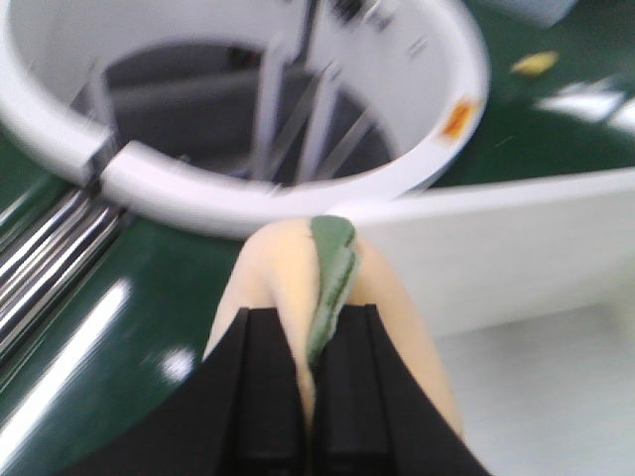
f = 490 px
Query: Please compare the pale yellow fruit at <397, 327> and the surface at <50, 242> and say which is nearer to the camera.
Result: the pale yellow fruit at <397, 327>
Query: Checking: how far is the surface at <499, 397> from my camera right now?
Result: about 45.0 cm
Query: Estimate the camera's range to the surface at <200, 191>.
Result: about 50.6 cm
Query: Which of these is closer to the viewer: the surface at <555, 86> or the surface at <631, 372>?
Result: the surface at <631, 372>
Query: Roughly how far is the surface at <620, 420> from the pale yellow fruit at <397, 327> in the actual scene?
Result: about 44.3 cm
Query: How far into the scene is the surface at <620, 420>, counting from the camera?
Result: about 45.2 cm
